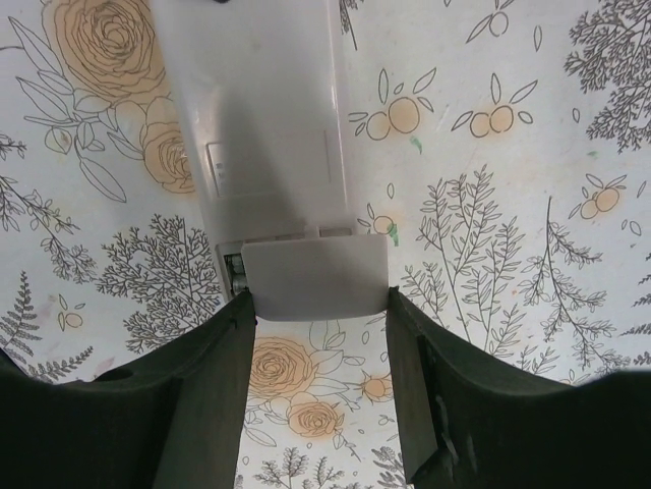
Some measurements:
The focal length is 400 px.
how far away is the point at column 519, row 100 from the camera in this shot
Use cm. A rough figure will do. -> I'd say 14cm.
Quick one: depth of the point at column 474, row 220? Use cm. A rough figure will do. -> About 16cm.
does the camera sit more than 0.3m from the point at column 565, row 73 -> No
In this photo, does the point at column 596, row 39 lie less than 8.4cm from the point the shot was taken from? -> No
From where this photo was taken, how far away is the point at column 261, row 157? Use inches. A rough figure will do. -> Somewhere near 5in.
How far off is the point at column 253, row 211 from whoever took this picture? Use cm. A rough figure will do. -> Maybe 14cm.
